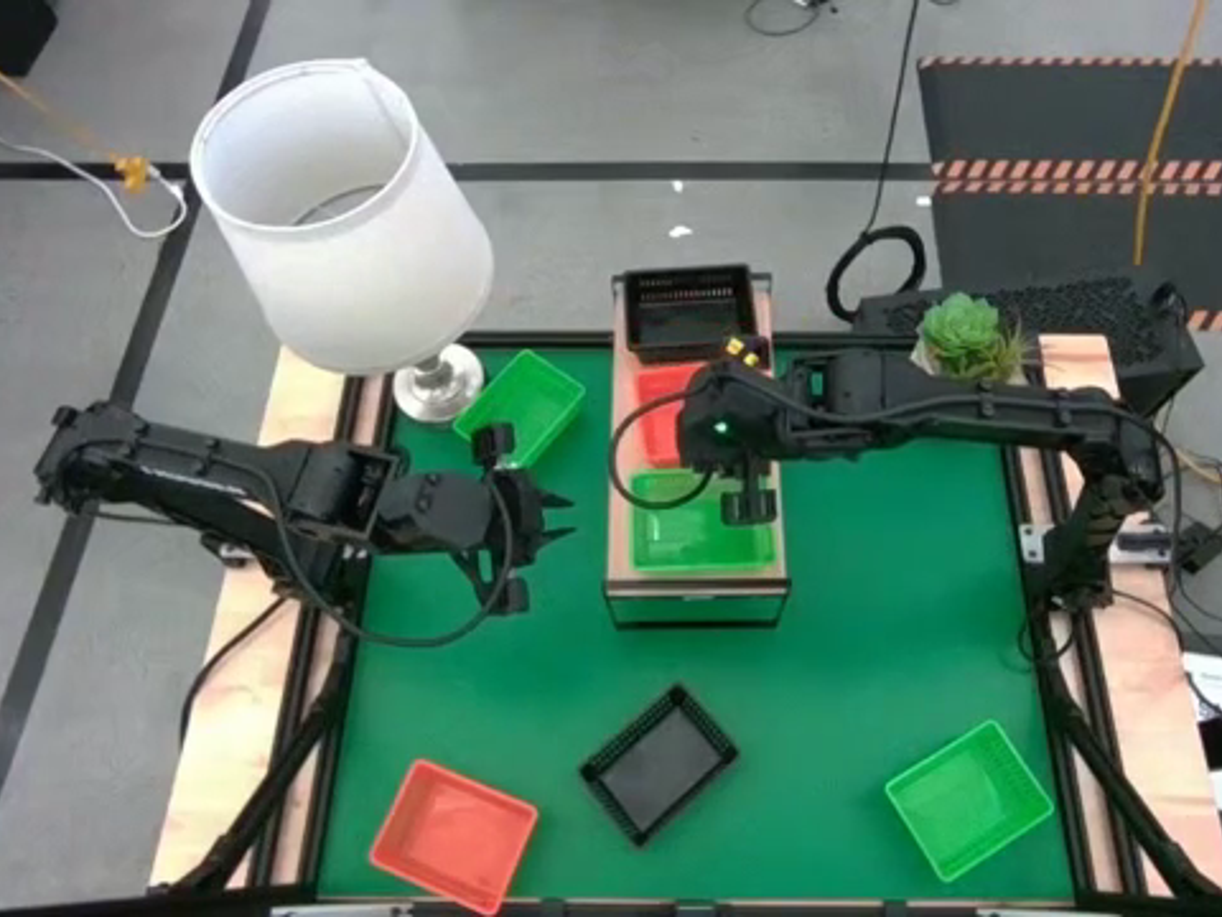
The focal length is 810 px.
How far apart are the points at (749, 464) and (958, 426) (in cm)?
21.7
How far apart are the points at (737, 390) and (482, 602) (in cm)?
33.0
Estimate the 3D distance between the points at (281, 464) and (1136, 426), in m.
0.712
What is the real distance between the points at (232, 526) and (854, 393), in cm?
64.2
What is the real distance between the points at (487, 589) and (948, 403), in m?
0.445
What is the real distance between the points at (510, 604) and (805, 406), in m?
0.325
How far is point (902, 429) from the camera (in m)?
0.613
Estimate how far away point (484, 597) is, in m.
0.768
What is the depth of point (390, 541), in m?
0.688
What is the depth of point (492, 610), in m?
0.757
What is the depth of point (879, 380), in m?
0.623
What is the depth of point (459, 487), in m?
0.644
